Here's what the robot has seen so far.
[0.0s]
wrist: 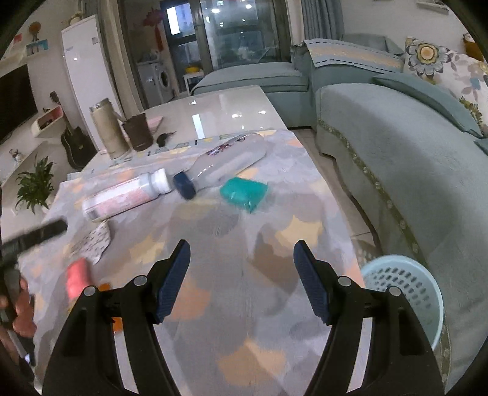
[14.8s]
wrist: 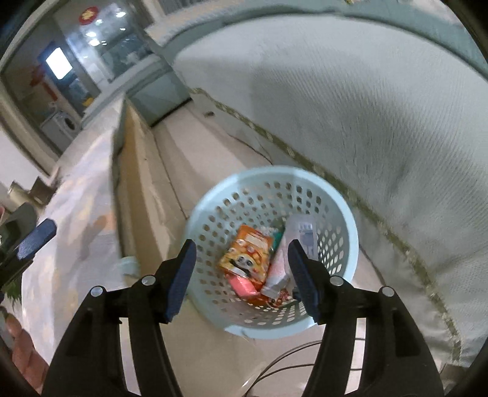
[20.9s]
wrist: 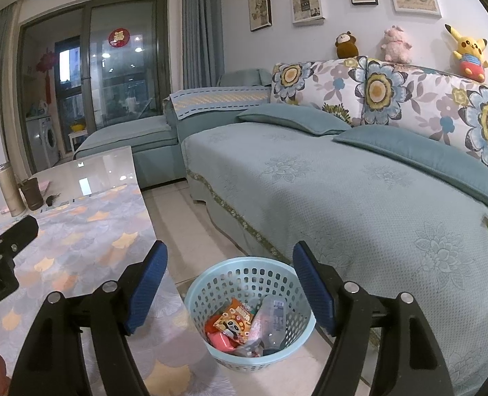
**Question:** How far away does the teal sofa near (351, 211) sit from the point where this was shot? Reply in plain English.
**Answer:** Close to 37.5cm.

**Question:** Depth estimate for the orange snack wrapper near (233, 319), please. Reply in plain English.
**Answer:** It's about 42.8cm away.

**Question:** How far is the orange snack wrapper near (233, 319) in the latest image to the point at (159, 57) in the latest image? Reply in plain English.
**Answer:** Somewhere around 263.0cm.

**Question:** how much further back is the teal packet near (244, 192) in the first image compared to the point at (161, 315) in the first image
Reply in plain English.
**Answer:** Just about 16.9cm.

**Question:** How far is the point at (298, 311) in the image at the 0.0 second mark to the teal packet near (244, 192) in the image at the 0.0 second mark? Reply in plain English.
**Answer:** 14.9cm

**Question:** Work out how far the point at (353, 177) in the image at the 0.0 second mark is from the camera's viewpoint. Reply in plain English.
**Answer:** 64.9cm, roughly.

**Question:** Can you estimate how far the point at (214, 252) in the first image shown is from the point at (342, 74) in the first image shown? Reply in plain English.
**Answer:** Roughly 101.1cm in a straight line.

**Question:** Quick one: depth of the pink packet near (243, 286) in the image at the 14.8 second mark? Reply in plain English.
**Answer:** I'd estimate 32.5cm.

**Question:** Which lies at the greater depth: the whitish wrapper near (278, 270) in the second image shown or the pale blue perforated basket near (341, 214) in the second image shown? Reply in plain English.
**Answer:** Looks like the whitish wrapper.

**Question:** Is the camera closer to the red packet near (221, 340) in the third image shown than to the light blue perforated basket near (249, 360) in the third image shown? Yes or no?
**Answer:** no

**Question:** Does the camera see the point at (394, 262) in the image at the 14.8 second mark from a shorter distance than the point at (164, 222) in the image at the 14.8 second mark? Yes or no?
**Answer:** yes

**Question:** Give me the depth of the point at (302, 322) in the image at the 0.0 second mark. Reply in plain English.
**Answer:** Roughly 13.2cm from the viewpoint.

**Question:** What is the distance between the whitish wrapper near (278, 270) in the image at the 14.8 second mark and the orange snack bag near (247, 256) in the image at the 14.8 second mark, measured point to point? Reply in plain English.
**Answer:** That's roughly 6.7cm.

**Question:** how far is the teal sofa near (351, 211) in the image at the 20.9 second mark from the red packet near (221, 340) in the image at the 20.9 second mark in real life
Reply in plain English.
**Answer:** Estimated: 38.9cm.

